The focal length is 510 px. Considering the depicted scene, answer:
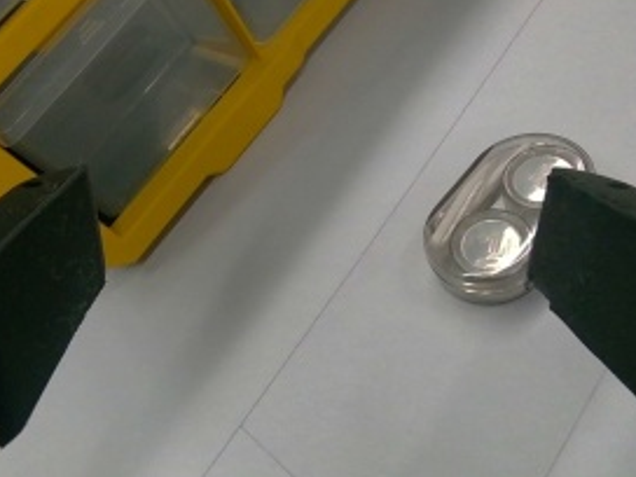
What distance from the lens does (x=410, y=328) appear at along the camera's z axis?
0.18 metres

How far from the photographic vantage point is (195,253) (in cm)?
24.9

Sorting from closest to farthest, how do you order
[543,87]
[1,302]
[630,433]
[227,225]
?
1. [1,302]
2. [630,433]
3. [543,87]
4. [227,225]

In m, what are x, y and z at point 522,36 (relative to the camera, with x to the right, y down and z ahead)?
(0.093, -0.092, 0.237)

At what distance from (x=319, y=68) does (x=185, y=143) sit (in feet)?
0.29

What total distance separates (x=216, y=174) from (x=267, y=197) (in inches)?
1.50

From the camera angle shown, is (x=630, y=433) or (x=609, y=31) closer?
(x=630, y=433)

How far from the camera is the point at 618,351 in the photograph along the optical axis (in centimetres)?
8.3

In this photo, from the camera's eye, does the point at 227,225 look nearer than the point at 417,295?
No

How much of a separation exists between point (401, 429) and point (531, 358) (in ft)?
0.15

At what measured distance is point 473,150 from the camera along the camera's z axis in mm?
214

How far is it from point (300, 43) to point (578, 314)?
22.7 centimetres

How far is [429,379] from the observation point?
173 mm

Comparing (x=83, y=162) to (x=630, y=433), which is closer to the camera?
(x=630, y=433)

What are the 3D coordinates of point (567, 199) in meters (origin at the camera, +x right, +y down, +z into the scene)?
(0.044, -0.007, 0.092)

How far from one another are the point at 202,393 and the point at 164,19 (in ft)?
0.55

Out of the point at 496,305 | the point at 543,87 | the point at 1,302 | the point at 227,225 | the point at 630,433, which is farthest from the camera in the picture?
the point at 227,225

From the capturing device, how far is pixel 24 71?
0.19 metres

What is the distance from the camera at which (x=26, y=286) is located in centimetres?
7.2

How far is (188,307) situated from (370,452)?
4.23 inches

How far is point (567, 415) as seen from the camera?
15.3 cm

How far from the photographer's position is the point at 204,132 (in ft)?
0.84

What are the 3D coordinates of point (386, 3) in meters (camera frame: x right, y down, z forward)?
(0.039, -0.134, 0.291)
